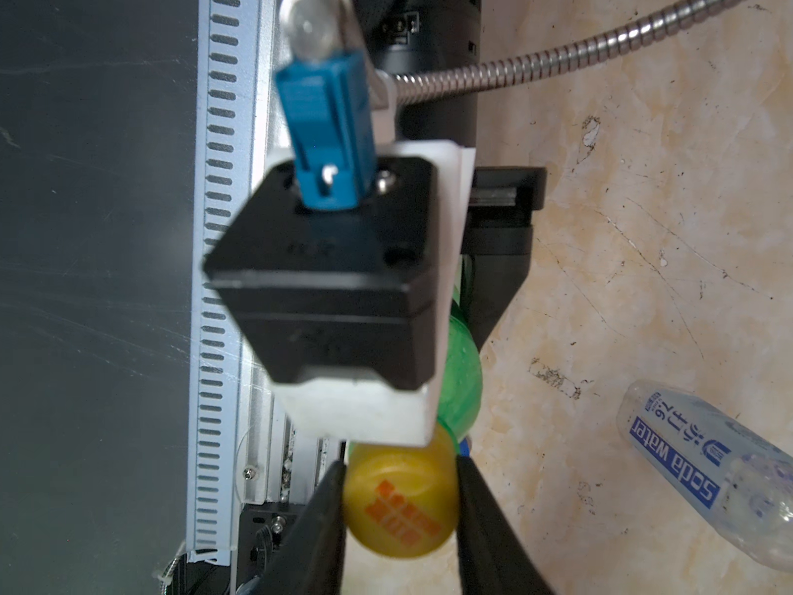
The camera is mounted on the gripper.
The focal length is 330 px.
Q1. Is it correct to say that the bottle at column 767, row 503 sits farther from the camera than the yellow cap at column 400, row 488?
(A) yes
(B) no
A1. (A) yes

Q2. Would the bottle at column 767, row 503 need a longer hook than the yellow cap at column 400, row 488 to pull it in to the camera?
(A) no
(B) yes
A2. (B) yes

Q3. A horizontal scan of the image sees the yellow cap at column 400, row 488 before the bottle at column 767, row 503. At which edge, right or left, does the scan finish?
(A) left
(B) right
A3. (B) right

Q4. Cutting a strip off one side of this photo to lose the yellow cap at column 400, row 488 but keep the bottle at column 767, row 503, which side should I cut, left or right?
(A) right
(B) left
A4. (B) left

